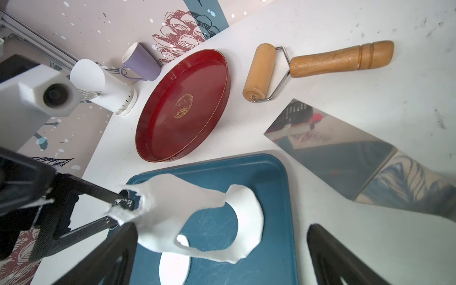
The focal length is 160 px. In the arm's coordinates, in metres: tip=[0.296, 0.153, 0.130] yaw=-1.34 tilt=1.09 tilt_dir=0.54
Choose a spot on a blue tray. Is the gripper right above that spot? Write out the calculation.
Blue tray: pixel (209, 230)
Spot straight below the gripper: (281, 239)
Offset right in the picture ≈ -0.100 m
Offset up in the picture ≈ 0.011 m
Picture right, in the arm's axes = (cos(yaw), sin(yaw)) = (cos(-1.34), sin(-1.34)) = (0.229, -0.973)
Picture up, in the arm's axes = (-sin(yaw), cos(yaw)) = (0.973, 0.229)
Move = offset right * picture right + offset up * picture up = -0.100 * (0.229, -0.973) + 0.011 * (0.973, 0.229) = (-0.012, 0.100) m
New position = tip + move = (0.296, 0.153) + (-0.012, 0.100) = (0.284, 0.253) m
Length of the move = sqrt((-0.012)^2 + 0.100^2) = 0.101 m
Lined up (within 0.02 m)? 0.101 >= 0.02, so no
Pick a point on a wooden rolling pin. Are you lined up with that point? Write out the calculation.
Wooden rolling pin: pixel (369, 55)
Spot straight below the gripper: (281, 239)
Offset right in the picture ≈ 0.143 m
Offset up in the picture ≈ 0.179 m
Picture right, in the arm's axes = (cos(yaw), sin(yaw)) = (cos(-1.34), sin(-1.34)) = (0.229, -0.973)
Picture up, in the arm's axes = (-sin(yaw), cos(yaw)) = (0.973, 0.229)
Move = offset right * picture right + offset up * picture up = 0.143 * (0.229, -0.973) + 0.179 * (0.973, 0.229) = (0.207, -0.098) m
New position = tip + move = (0.296, 0.153) + (0.207, -0.098) = (0.503, 0.055) m
Length of the move = sqrt(0.207^2 + (-0.098)^2) = 0.229 m
Lined up (within 0.02 m)? 0.229 >= 0.02, so no
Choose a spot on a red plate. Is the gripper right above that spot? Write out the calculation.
Red plate: pixel (186, 104)
Spot straight below the gripper: (281, 239)
Offset right in the picture ≈ -0.195 m
Offset up in the picture ≈ 0.279 m
Picture right, in the arm's axes = (cos(yaw), sin(yaw)) = (cos(-1.34), sin(-1.34)) = (0.229, -0.973)
Picture up, in the arm's axes = (-sin(yaw), cos(yaw)) = (0.973, 0.229)
Move = offset right * picture right + offset up * picture up = -0.195 * (0.229, -0.973) + 0.279 * (0.973, 0.229) = (0.227, 0.254) m
New position = tip + move = (0.296, 0.153) + (0.227, 0.254) = (0.523, 0.407) m
Length of the move = sqrt(0.227^2 + 0.254^2) = 0.341 m
Lined up (within 0.02 m)? 0.341 >= 0.02, so no
